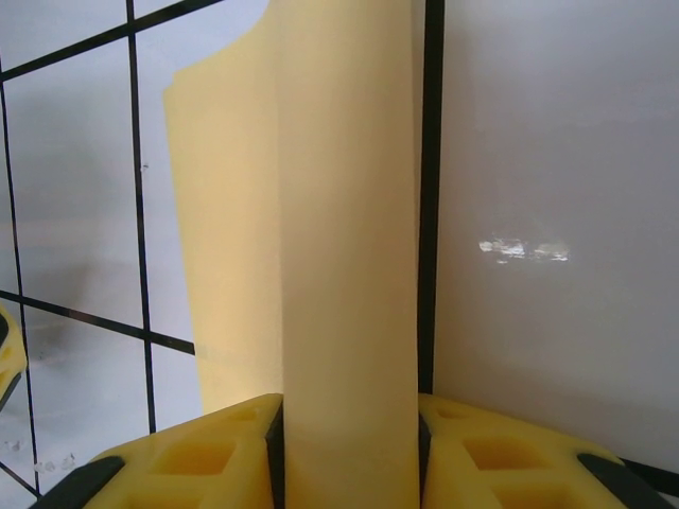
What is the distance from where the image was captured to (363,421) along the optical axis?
0.062 meters

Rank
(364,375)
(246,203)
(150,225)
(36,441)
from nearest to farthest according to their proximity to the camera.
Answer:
(364,375)
(246,203)
(150,225)
(36,441)

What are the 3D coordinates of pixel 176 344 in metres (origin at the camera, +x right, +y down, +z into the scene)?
(-0.053, 0.028, 0.135)

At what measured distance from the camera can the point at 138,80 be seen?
13.2 centimetres

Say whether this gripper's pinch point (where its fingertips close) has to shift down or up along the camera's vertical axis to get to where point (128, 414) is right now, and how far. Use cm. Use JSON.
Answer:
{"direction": "down", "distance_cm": 2.4}

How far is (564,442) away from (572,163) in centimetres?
4.6

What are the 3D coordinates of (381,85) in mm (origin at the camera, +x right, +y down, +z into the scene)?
(6, -26, 61)

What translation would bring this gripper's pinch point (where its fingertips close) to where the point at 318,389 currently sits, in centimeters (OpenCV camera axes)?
(-0.5, -1.4, -2.9)

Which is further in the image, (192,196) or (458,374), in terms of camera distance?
(192,196)

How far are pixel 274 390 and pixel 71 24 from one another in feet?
0.484

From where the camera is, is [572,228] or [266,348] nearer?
[572,228]

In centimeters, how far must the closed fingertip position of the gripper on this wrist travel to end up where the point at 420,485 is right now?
2.1

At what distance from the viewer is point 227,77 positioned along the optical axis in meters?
0.110

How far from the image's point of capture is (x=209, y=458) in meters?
0.071

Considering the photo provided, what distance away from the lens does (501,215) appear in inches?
3.06

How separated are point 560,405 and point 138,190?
0.434 feet

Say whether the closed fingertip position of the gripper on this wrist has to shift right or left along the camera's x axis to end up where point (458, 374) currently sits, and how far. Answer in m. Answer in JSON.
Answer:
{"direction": "right", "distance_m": 0.022}

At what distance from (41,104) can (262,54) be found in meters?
0.120

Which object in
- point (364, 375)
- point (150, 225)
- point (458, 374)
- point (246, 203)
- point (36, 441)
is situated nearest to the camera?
point (364, 375)

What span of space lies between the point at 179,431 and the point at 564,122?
8.5 centimetres

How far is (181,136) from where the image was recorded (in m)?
0.122

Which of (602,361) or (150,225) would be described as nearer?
(602,361)

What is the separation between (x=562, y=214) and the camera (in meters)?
0.072

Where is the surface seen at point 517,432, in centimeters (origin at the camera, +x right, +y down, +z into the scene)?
(3.0, 2.9, 6.9)

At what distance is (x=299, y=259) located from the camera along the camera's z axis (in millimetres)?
65

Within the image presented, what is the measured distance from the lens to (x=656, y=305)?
67 millimetres

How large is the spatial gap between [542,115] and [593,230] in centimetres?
2.2
